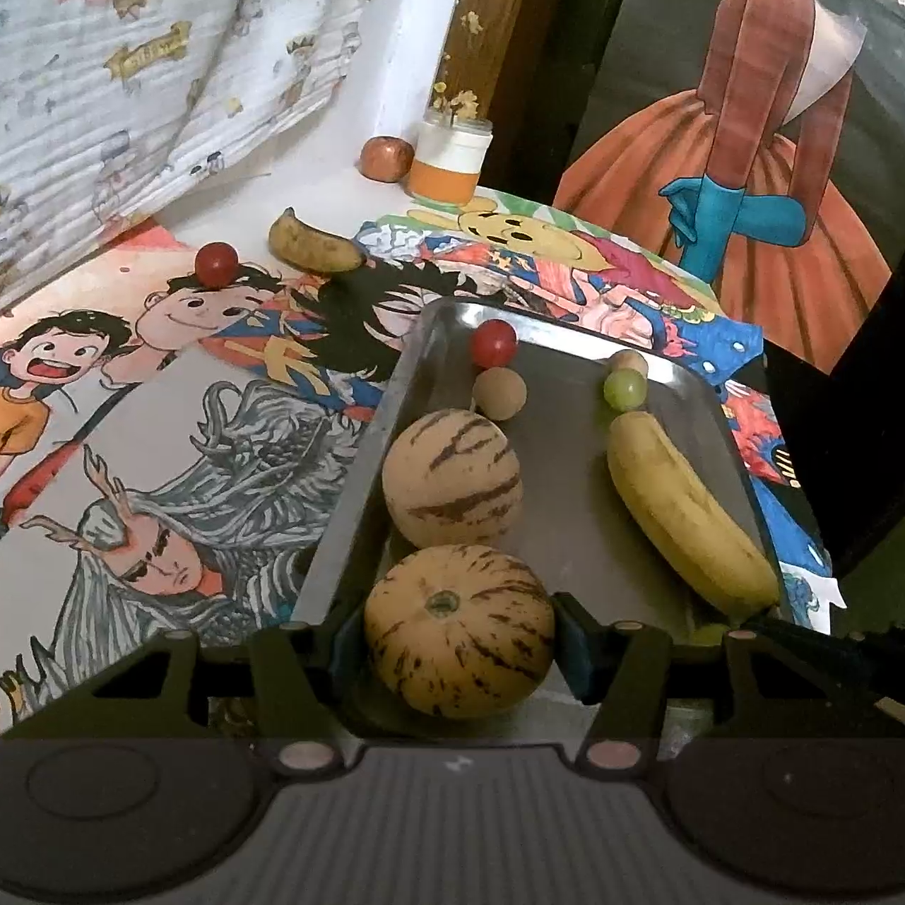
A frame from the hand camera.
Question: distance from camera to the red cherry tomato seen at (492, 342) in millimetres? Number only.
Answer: 290

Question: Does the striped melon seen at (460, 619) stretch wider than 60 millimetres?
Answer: No

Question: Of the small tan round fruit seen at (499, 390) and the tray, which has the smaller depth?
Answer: tray

